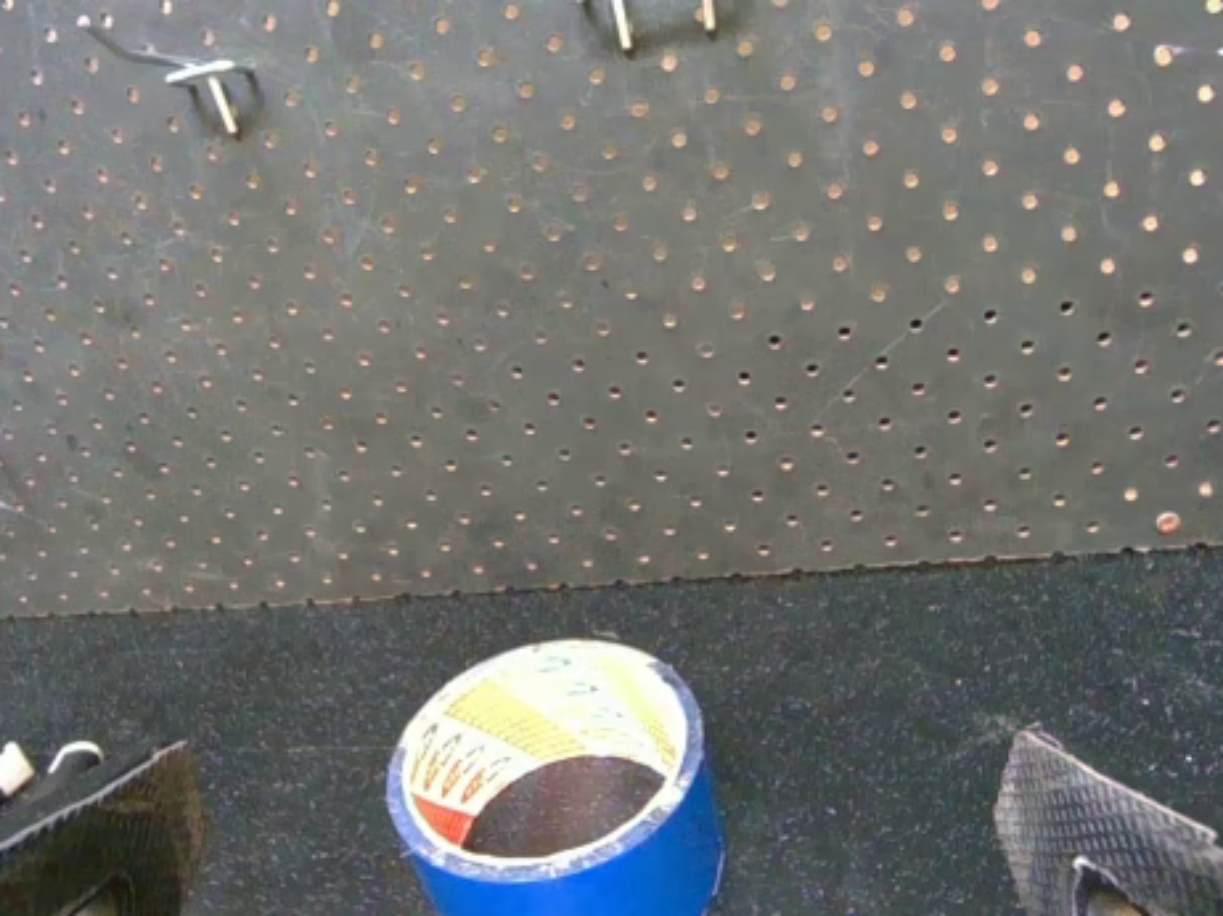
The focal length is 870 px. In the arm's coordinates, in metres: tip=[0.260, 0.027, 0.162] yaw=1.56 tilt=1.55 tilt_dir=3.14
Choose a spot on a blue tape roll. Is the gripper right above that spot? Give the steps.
Blue tape roll: at (551, 888)
Going straight down, the gripper lands: below the picture
Error right in the picture ~ -0.034 m
Error up in the picture ~ 0.061 m
Picture right, in the arm's axes = (cos(yaw), sin(yaw)) = (cos(1.56), sin(1.56)) = (0.011, 1.000)
Picture up, in the arm's axes = (-sin(yaw), cos(yaw)) = (-1.000, 0.011)
Move = error right * picture right + error up * picture up = -0.034 * (0.011, 1.000) + 0.061 * (-1.000, 0.011) = (-0.061, -0.033) m
Goal = tip + move = (0.260, 0.027) + (-0.061, -0.033) = (0.199, -0.006) m
Length of the move = sqrt((-0.061)**2 + (-0.033)**2) = 0.069 m
Lined up (within 0.02 m)? 0.069 >= 0.02, so no
